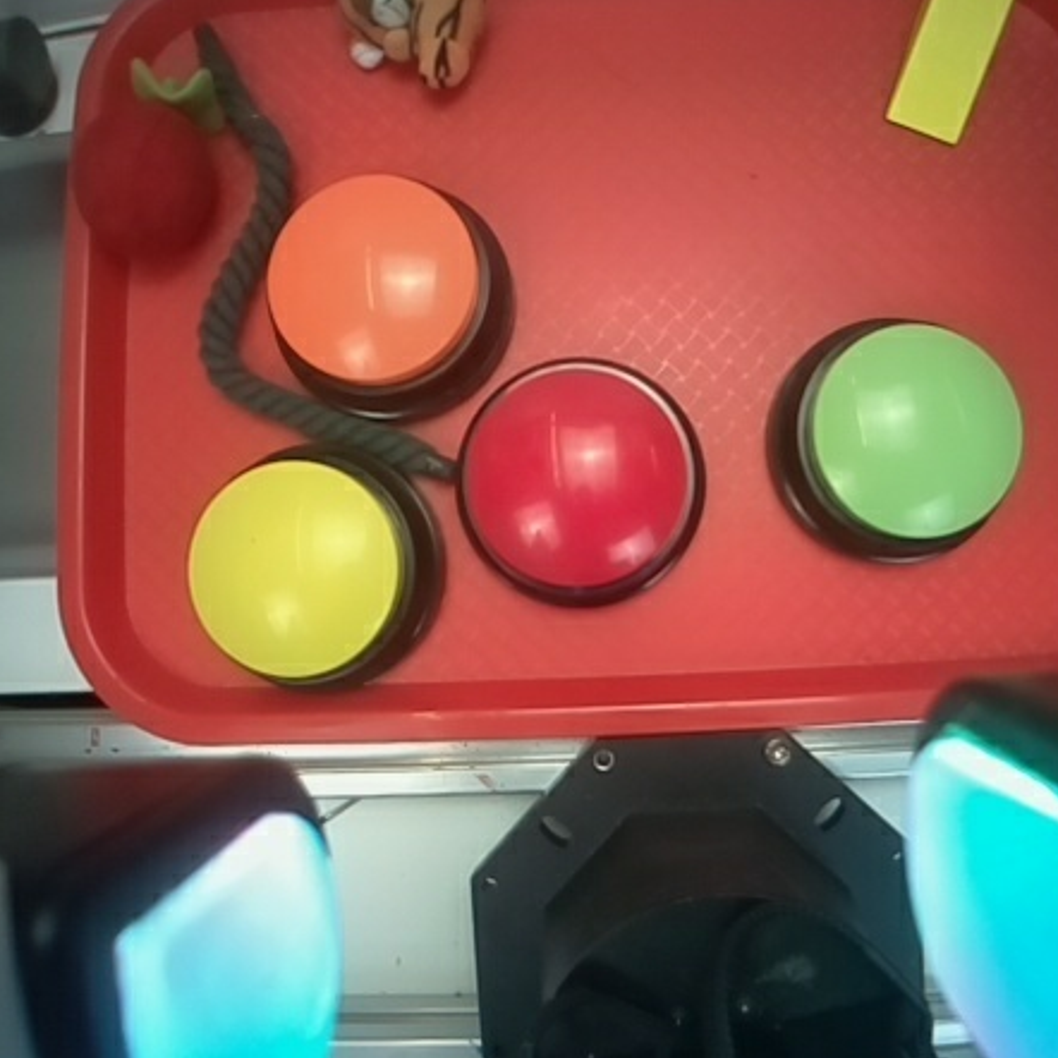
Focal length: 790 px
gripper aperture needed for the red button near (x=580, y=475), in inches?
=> 3.1
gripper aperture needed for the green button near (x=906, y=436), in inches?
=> 2.8
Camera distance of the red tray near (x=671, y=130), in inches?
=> 11.4
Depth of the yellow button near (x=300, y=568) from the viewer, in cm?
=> 23.5
